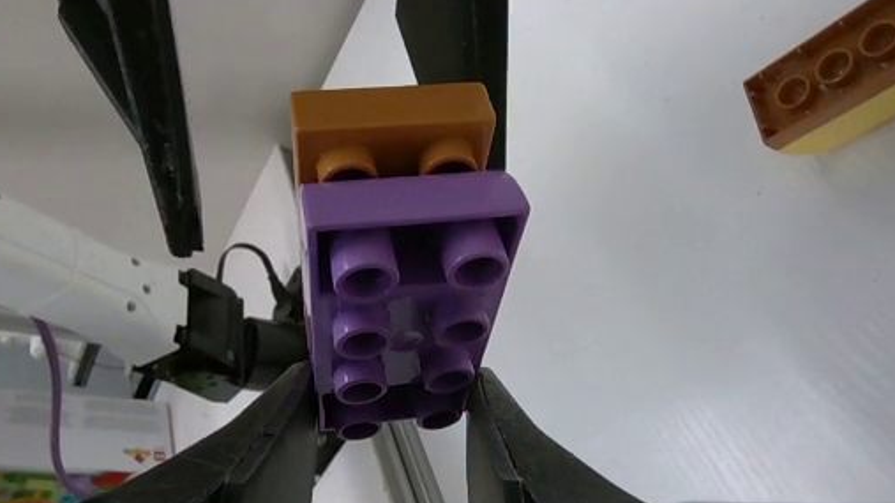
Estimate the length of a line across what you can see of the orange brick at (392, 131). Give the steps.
Real size ≈ 3.0 cm
Endpoints: (294, 138), (493, 124)
Apparent size = √((493 - 294)² + (138 - 124)²) = 199 px
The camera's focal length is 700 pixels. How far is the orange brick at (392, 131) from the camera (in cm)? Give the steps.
Depth = focal length × real size / apparent size = 700 × 3.0 / 199 = 10.6 cm
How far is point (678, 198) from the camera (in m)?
0.34
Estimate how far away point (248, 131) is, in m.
0.78
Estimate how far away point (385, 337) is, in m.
0.11
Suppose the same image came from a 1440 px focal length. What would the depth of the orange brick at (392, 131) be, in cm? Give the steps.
Depth = focal length × real size / apparent size = 1440 × 3.0 / 199 = 21.7 cm
